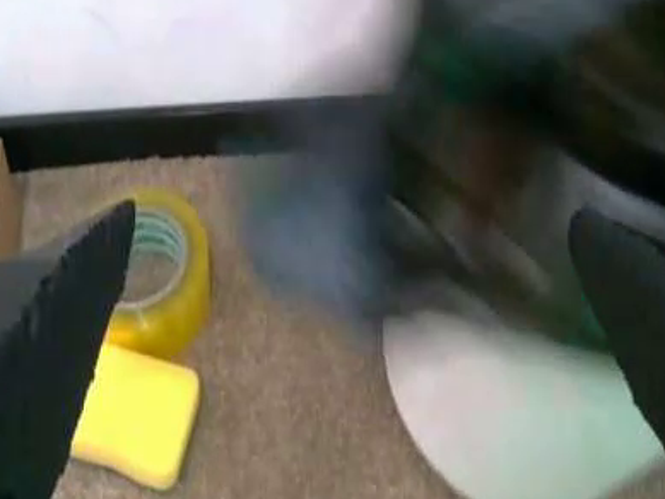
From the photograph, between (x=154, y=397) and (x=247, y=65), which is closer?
(x=154, y=397)

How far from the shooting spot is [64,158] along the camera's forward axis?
55.1cm

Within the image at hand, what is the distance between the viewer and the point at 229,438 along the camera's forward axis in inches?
17.42

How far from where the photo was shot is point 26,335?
84 millimetres

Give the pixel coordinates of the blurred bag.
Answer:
(599, 65)

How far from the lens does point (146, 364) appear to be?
17.09 inches

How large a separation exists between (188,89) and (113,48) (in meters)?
0.077

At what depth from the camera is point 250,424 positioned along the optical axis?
0.449m

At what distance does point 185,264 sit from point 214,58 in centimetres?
16.1

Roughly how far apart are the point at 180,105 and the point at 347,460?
309 mm

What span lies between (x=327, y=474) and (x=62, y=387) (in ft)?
1.190

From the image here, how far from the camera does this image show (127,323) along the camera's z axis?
0.441m

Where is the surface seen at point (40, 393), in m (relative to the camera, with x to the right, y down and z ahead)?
(-0.047, 0.018, 0.087)

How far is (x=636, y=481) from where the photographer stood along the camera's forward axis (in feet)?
1.492

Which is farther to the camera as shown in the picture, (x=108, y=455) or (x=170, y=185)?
(x=170, y=185)

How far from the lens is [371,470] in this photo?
440 mm

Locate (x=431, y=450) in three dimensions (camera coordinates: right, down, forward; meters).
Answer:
(0.076, 0.115, 0.431)

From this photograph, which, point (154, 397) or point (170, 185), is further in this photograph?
point (170, 185)
